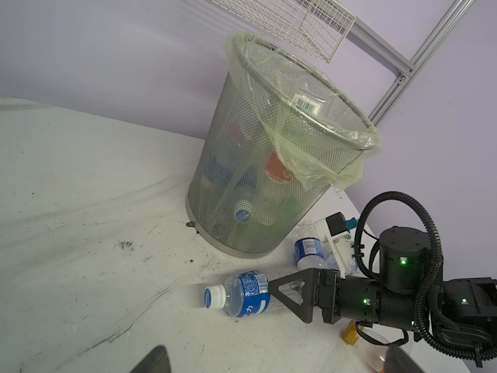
Is the bottle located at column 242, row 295 within 76cm of the gripper's fingertips in a straight line?
A: No
B: Yes
B: Yes
Which 3D move takes the white cap located at column 215, row 292 to the bottle located at column 242, row 295, stated as camera left/right, up/down and forward/back distances?
A: left: 4cm / down: 0cm / back: 1cm
B: right: 4cm / down: 0cm / back: 1cm
B: right: 4cm / down: 0cm / back: 1cm
